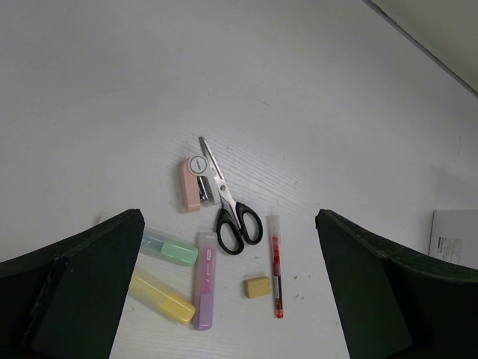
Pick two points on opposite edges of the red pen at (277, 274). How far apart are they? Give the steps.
Real span ~ 14.1 cm
Opposite edges: (273, 214), (281, 318)
Span in pixels = sqrt((281 - 273)**2 + (318 - 214)**2) = 104 px
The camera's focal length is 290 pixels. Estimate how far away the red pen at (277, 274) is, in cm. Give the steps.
Distance from the camera = focal length * real span / span in pixels = 290 * 14.1 / 104 = 39.3 cm
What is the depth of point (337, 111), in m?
0.469
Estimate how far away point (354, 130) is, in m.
0.482
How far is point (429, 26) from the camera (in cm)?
54.6
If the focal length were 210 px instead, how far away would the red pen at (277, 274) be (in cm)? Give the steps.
Distance from the camera = focal length * real span / span in pixels = 210 * 14.1 / 104 = 28.5 cm
